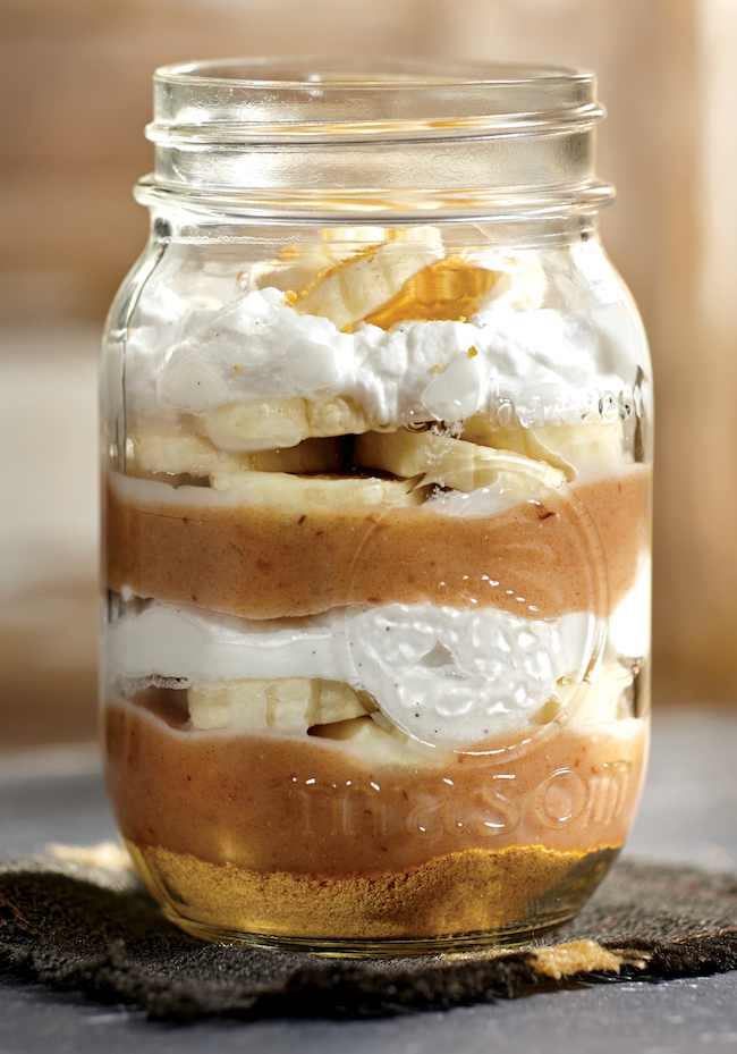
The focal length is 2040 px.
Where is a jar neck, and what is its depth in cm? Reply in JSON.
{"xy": [374, 141], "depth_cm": 29.2}
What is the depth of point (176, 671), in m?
0.298
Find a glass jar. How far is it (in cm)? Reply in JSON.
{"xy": [374, 508], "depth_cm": 28.7}
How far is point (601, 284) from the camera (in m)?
0.311
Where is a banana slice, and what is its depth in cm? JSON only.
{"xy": [223, 462], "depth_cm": 29.2}
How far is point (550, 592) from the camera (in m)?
0.295
